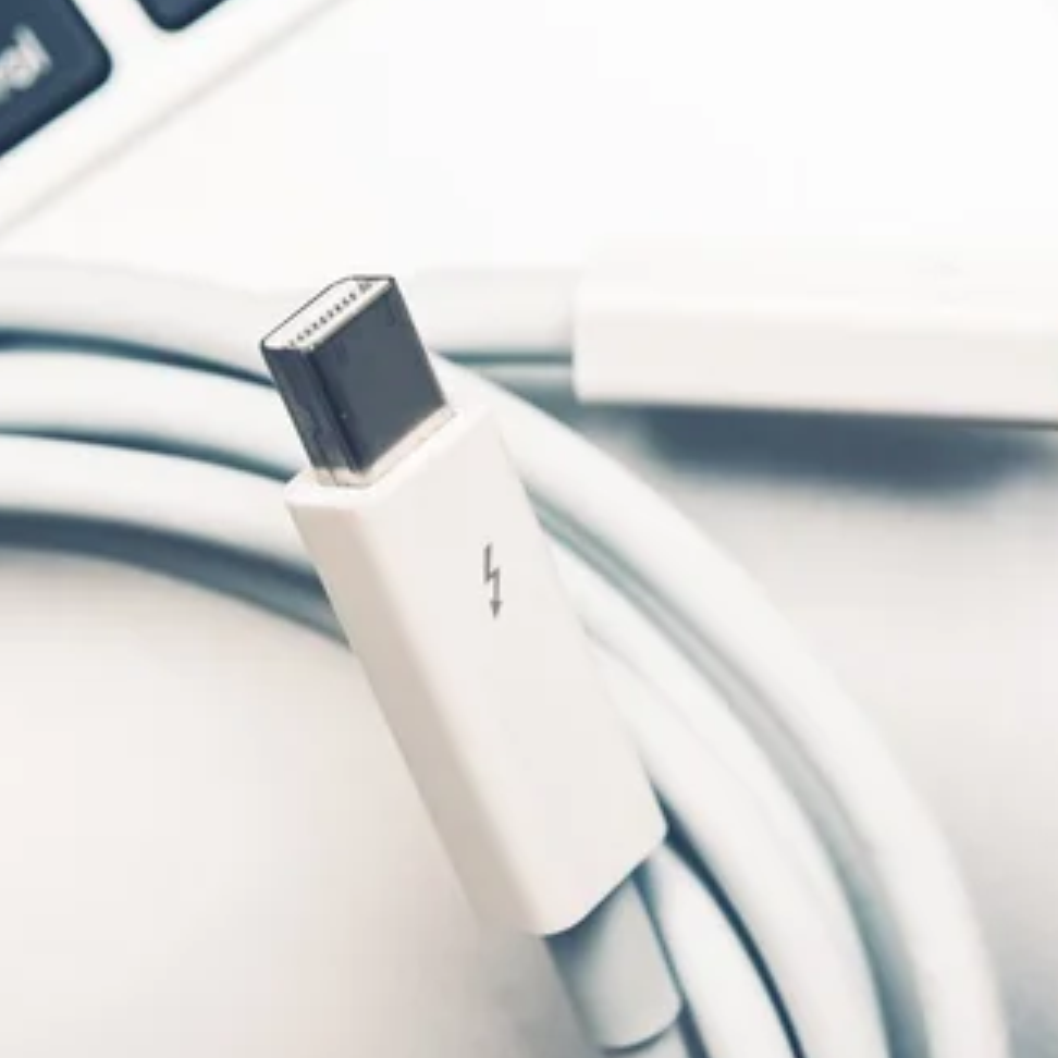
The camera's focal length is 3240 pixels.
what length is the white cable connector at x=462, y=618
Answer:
3.0 cm
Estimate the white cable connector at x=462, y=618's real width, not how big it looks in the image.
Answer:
0.9 cm
